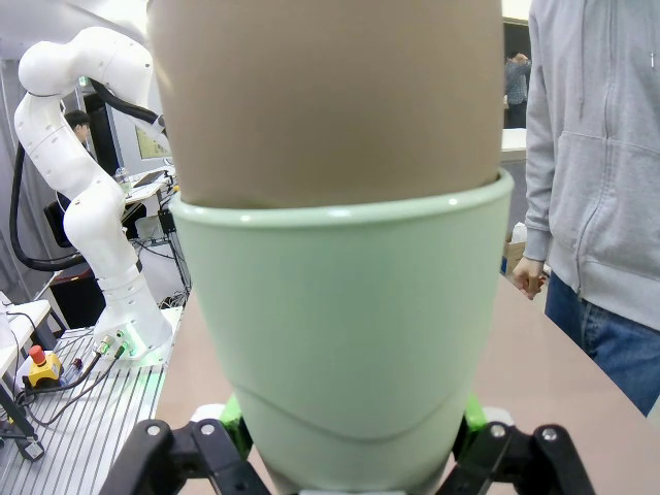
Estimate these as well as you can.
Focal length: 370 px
If you measured straight from the surface at (583, 92) to the surface at (462, 307) with a ruler, what would you get? [cm] 56.6
Tell me how far into the scene the surface at (326, 229) sits, measured from the camera. [cm] 5.1
How much larger is the depth of the surface at (594, 320) than that of the surface at (287, 374)? [cm] 44.9
depth of the surface at (381, 389)
[cm] 6.6
What's the z-distance of the surface at (583, 92) from the camera? [cm] 42.3
